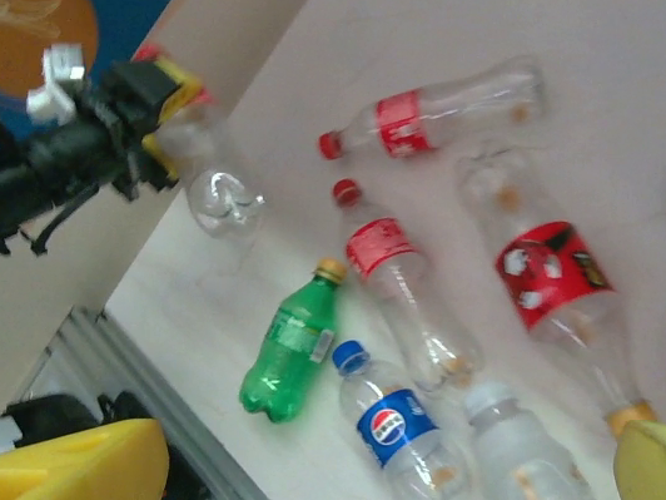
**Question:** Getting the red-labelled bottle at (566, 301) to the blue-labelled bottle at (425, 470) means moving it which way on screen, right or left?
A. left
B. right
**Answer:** A. left

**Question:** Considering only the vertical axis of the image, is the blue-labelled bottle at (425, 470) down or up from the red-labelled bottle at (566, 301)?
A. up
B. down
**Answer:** B. down

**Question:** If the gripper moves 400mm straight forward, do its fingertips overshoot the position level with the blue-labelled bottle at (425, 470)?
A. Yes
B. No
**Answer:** A. Yes

